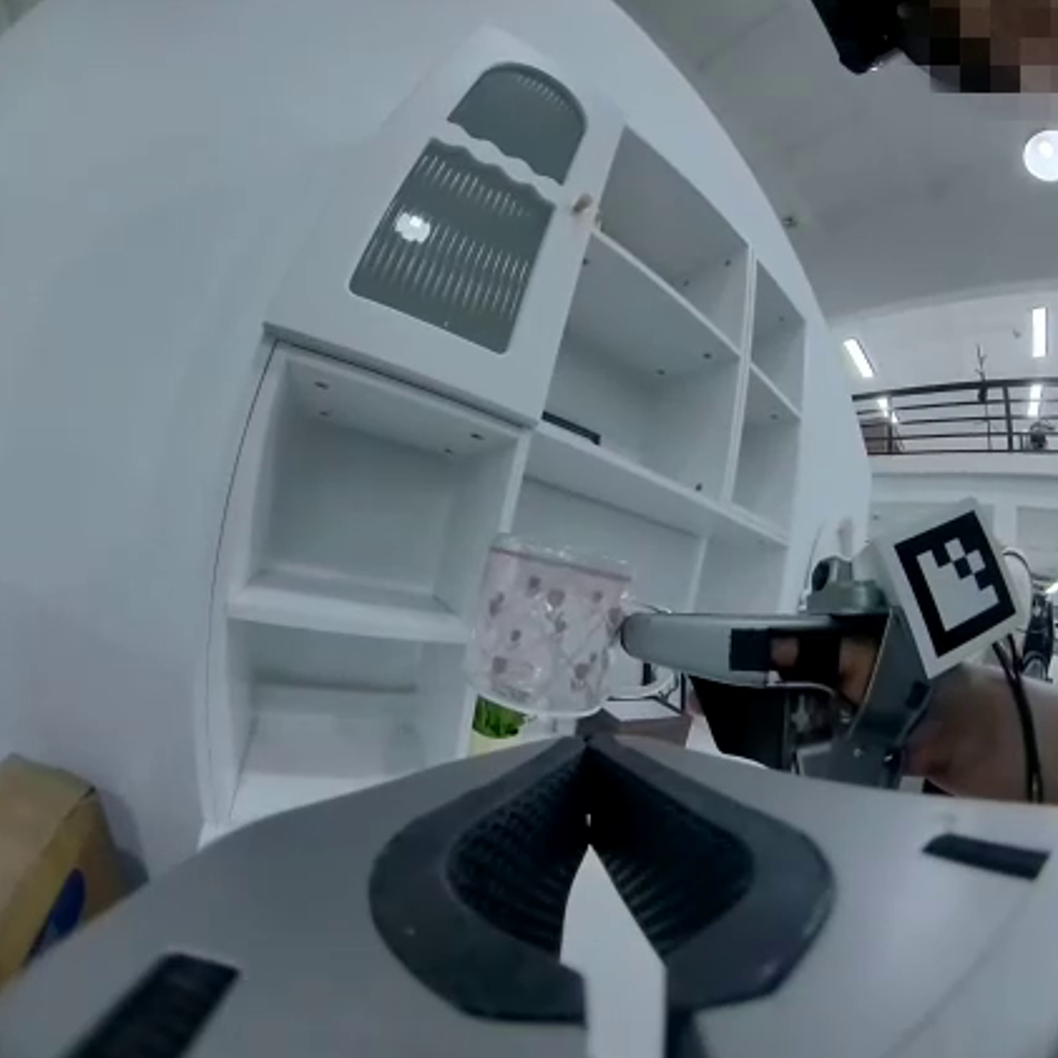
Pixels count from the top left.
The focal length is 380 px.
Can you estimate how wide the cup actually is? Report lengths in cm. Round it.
about 7 centimetres

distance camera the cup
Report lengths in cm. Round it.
about 19 centimetres

